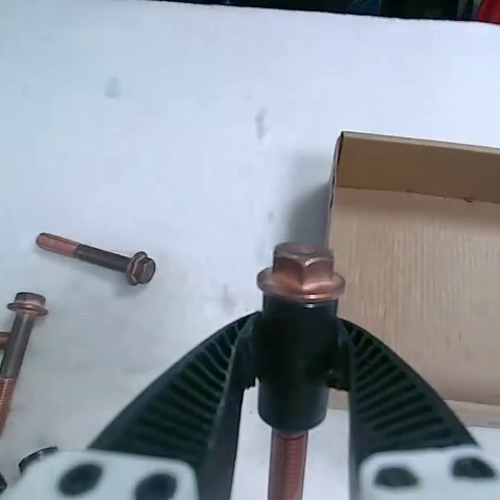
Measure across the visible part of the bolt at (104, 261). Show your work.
True span ≈ 6.1 cm
Endpoints: (54, 252), (154, 271)
Span in the image = sqrt((154 - 54)^2 + (271 - 252)^2) = 102 px
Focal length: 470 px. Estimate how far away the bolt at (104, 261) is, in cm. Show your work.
Distance from the camera = focal length * true span / span in the image = 470 * 6.1 / 102 = 28.1 cm
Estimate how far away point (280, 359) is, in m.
0.12
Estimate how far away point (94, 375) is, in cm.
24.8
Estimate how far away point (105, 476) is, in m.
0.07
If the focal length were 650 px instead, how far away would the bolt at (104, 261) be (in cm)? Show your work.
Distance from the camera = focal length * true span / span in the image = 650 * 6.1 / 102 = 38.9 cm
